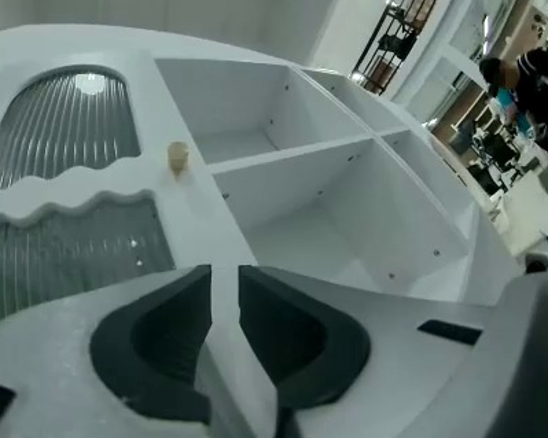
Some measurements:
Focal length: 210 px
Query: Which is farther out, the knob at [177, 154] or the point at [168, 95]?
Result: the point at [168, 95]
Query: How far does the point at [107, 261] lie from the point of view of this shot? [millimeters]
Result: 126 mm
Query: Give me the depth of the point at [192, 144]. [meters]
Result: 0.200 m
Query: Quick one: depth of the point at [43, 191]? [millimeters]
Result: 109 mm
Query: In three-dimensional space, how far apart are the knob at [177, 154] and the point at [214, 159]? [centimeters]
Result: 37.9 cm
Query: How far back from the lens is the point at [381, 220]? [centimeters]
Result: 48.4 cm
